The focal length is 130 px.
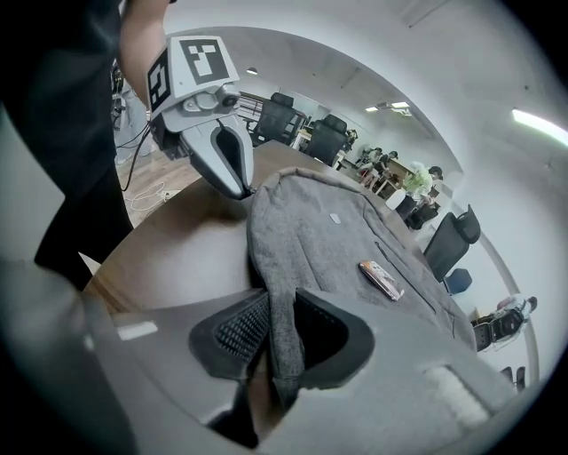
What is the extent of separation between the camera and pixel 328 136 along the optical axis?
4.937 ft

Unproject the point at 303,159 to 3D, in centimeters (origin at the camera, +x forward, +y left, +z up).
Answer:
(53.4, -8.6, 26.0)

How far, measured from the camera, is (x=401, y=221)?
55.5cm

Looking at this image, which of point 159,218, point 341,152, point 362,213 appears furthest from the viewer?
point 341,152

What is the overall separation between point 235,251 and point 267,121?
6.795ft

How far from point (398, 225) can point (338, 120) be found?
5.249 feet

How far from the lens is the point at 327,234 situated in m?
0.19

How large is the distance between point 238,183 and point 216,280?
112 millimetres

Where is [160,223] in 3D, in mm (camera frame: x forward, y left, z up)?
(126, 146, -3)

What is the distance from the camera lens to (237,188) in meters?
0.16

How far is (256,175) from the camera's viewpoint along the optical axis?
0.28 meters

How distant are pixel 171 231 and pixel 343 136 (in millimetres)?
1947

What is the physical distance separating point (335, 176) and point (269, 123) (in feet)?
5.46

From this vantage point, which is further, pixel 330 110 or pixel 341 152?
pixel 330 110

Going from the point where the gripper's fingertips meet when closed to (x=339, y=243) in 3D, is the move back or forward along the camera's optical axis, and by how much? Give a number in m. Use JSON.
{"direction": "forward", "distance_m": 0.075}

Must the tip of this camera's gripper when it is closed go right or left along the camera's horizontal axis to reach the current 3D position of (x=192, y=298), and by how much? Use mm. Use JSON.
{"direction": "left", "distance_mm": 75}

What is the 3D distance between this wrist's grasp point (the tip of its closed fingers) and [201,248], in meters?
0.09

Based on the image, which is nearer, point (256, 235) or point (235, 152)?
point (256, 235)

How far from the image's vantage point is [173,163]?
4.621 ft

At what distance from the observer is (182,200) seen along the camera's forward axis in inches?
6.48

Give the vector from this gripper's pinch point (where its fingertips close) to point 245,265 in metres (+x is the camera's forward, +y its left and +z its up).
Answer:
(0.034, 0.035, 0.004)

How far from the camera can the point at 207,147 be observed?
0.13 metres

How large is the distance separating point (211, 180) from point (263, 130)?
2002mm

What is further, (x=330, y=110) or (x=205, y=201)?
(x=330, y=110)

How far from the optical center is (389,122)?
353.2cm

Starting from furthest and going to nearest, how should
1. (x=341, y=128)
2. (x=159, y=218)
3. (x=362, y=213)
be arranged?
1. (x=341, y=128)
2. (x=362, y=213)
3. (x=159, y=218)

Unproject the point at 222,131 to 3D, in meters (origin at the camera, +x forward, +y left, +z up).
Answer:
(0.143, 0.078, 0.113)
